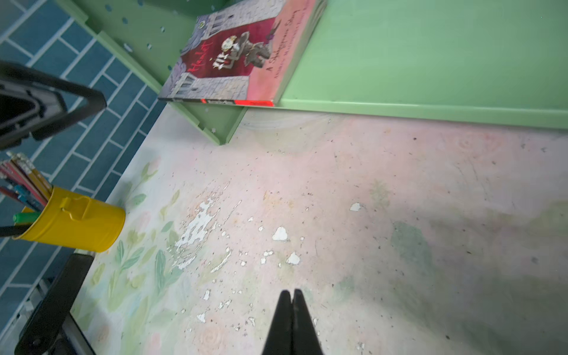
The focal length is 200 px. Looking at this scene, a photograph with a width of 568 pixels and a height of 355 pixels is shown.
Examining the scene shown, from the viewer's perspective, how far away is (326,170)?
0.27 metres

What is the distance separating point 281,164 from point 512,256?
0.26 metres

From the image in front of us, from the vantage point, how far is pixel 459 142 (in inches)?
8.71

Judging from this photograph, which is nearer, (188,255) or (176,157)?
(188,255)

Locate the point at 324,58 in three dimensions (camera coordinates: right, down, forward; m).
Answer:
(0.031, -0.103, 0.172)

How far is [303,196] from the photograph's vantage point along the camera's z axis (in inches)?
10.65

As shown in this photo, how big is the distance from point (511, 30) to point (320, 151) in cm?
19.6

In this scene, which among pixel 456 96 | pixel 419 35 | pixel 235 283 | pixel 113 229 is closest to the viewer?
pixel 456 96

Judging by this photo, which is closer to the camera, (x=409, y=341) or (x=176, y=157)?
(x=409, y=341)

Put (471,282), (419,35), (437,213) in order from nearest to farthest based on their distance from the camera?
1. (419,35)
2. (471,282)
3. (437,213)

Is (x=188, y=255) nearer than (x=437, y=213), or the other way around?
(x=437, y=213)

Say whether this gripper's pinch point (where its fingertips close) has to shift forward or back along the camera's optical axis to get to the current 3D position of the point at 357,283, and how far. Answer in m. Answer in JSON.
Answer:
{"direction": "forward", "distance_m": 0.111}

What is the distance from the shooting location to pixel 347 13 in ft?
0.60

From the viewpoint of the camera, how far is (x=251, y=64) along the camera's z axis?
0.657 ft

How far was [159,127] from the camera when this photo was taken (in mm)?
523

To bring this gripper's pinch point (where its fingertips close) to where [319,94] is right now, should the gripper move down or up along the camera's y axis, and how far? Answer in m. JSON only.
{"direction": "up", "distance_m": 0.117}

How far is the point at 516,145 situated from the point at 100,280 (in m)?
0.63

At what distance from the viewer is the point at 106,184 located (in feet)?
1.71

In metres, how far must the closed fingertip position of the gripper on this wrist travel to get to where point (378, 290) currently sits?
0.14

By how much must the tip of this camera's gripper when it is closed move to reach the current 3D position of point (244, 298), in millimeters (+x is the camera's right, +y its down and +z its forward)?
(-53, 79, 152)

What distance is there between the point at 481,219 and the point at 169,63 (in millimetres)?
406

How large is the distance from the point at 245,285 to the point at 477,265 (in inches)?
9.42

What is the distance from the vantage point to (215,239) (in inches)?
11.81

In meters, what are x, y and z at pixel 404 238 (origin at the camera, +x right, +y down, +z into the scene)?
(0.119, 0.051, 0.206)

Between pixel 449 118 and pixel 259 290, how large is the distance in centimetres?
23.9

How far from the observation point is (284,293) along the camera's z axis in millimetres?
91

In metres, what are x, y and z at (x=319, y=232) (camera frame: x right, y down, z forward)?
(0.037, 0.053, 0.242)
